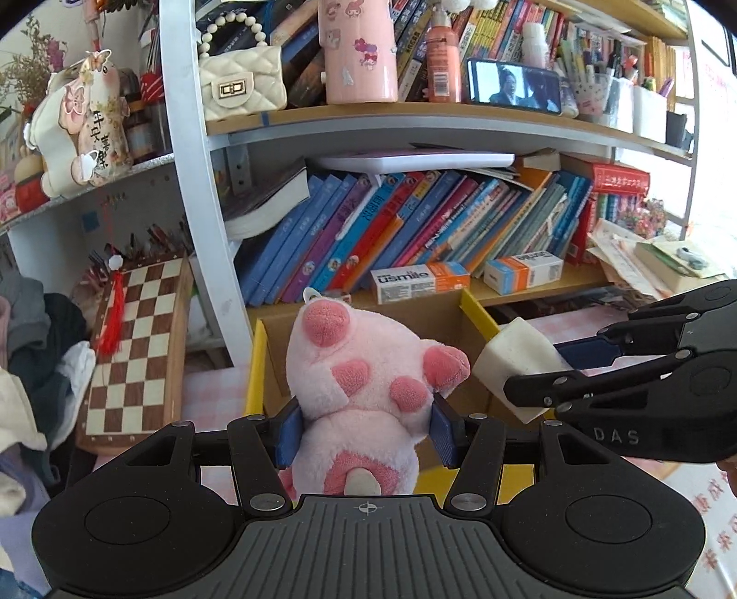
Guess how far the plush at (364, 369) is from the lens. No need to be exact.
About 5 in.
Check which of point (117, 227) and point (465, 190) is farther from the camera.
Point (117, 227).
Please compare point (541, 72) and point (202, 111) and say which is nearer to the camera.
Point (202, 111).
